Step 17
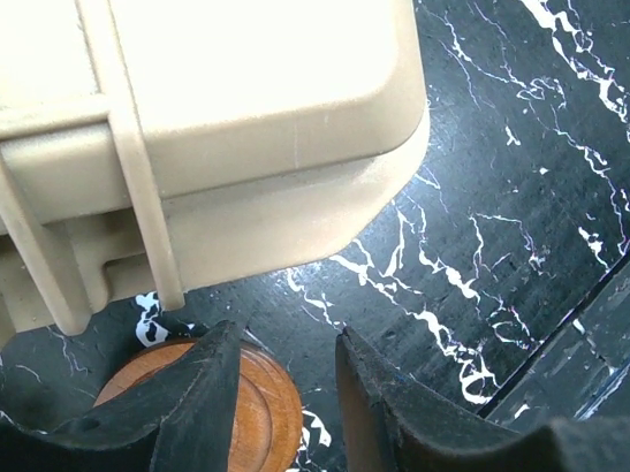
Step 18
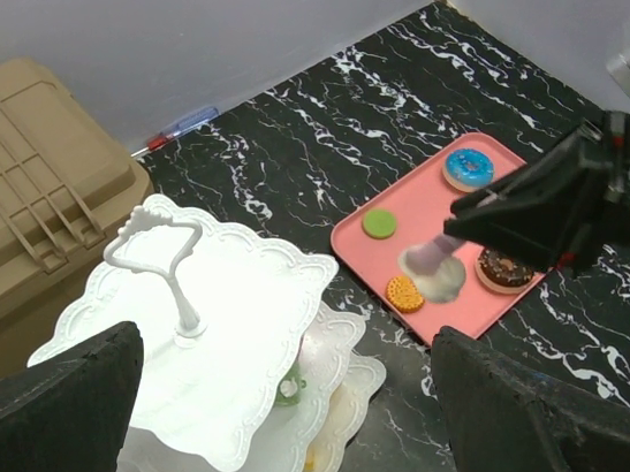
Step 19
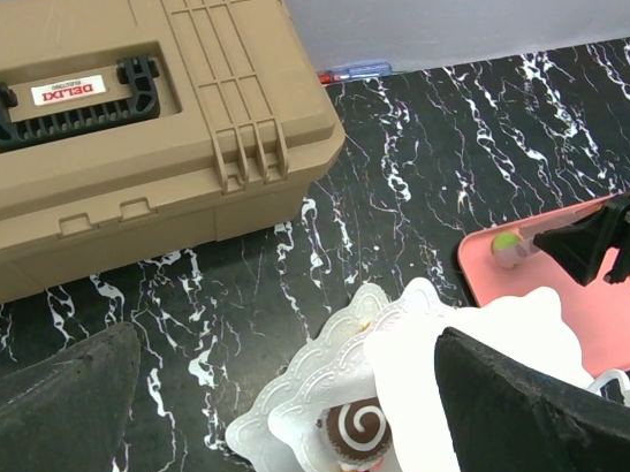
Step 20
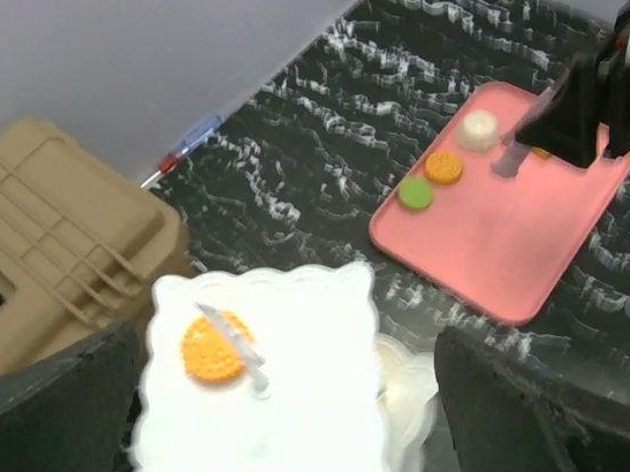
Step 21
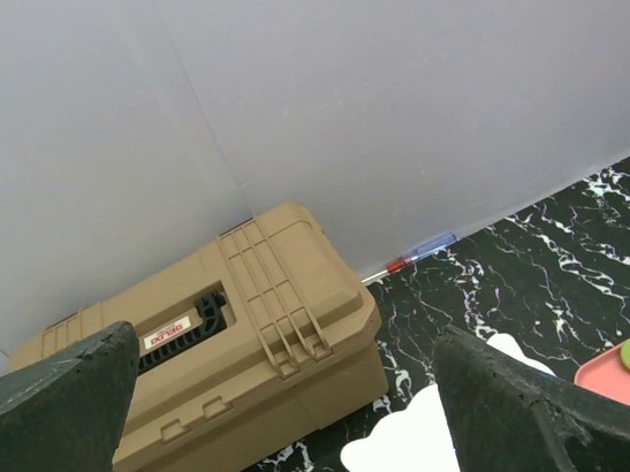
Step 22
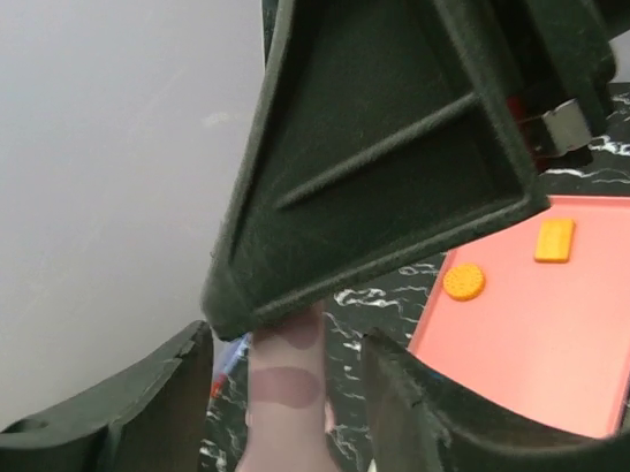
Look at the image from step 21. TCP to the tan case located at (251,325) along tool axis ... 207mm
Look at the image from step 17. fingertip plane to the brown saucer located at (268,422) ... 34mm
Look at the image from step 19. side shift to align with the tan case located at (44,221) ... 194mm left
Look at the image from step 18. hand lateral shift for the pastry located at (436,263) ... 128mm right
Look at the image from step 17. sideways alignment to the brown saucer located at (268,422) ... 11mm left
